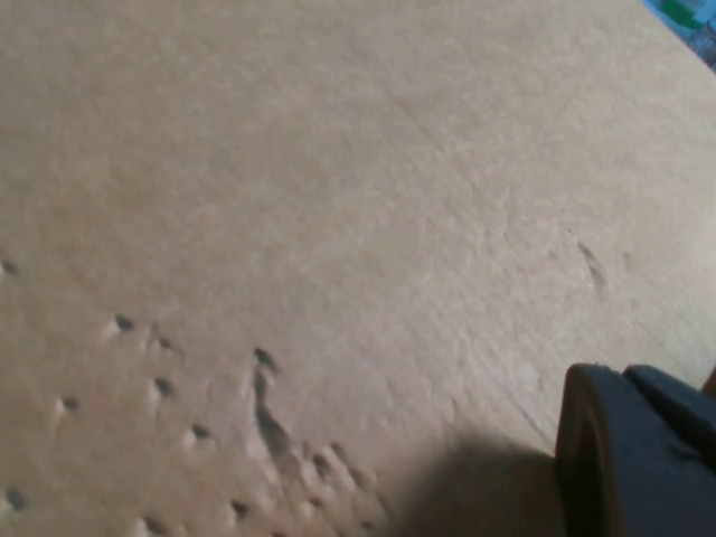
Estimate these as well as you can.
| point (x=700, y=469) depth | 0.08 m. |
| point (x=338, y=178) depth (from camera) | 0.13 m. |
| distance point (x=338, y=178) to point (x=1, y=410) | 0.07 m. |
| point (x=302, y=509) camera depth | 0.10 m. |
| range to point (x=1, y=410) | 0.09 m. |
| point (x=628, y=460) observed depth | 0.09 m. |
